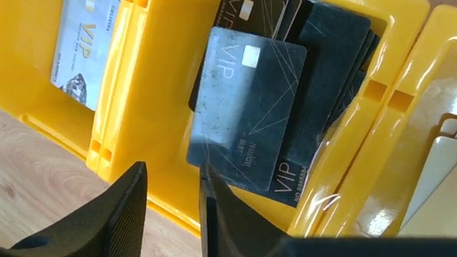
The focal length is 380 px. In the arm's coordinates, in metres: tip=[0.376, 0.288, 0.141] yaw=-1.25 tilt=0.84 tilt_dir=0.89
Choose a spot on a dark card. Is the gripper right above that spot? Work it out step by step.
Dark card: at (251, 64)
Going straight down, the gripper lands at: (256, 131)
Gap right in the picture: about -0.001 m
Gap up in the picture: about 0.038 m
Picture right, in the arm's axes = (cos(yaw), sin(yaw)) = (cos(-1.25), sin(-1.25)) = (0.315, -0.949)
Picture up, in the arm's axes = (-sin(yaw), cos(yaw)) = (0.949, 0.315)
Move = gap right * picture right + gap up * picture up = -0.001 * (0.315, -0.949) + 0.038 * (0.949, 0.315) = (0.036, 0.013) m
Goal = tip + move = (0.376, 0.288) + (0.036, 0.013) = (0.412, 0.301) m
Length of the move = sqrt(0.036^2 + 0.013^2) = 0.038 m
Lined up (within 0.02 m)? 0.038 >= 0.02, so no
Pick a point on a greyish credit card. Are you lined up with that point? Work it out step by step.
Greyish credit card: at (91, 8)
Going straight down, the gripper lands at: (256, 131)
Gap right in the picture: about -0.127 m
Gap up in the picture: about 0.076 m
Picture right, in the arm's axes = (cos(yaw), sin(yaw)) = (cos(-1.25), sin(-1.25)) = (0.315, -0.949)
Picture up, in the arm's axes = (-sin(yaw), cos(yaw)) = (0.949, 0.315)
Move = gap right * picture right + gap up * picture up = -0.127 * (0.315, -0.949) + 0.076 * (0.949, 0.315) = (0.032, 0.144) m
Goal = tip + move = (0.376, 0.288) + (0.032, 0.144) = (0.408, 0.432) m
Length of the move = sqrt(0.032^2 + 0.144^2) = 0.148 m
Lined up (within 0.02 m)? 0.148 >= 0.02, so no
